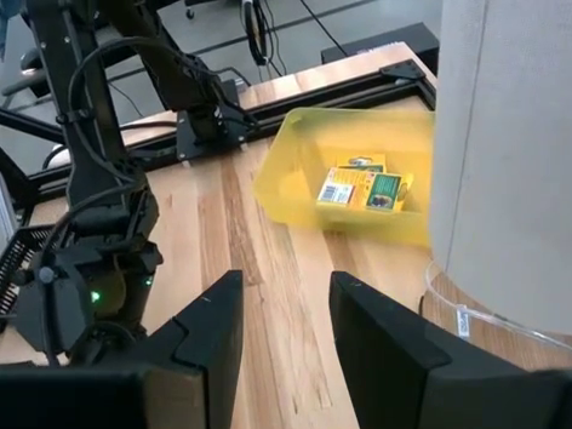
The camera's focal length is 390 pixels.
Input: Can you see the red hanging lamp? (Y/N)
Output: N
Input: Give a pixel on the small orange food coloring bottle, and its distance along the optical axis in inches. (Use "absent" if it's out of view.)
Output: absent
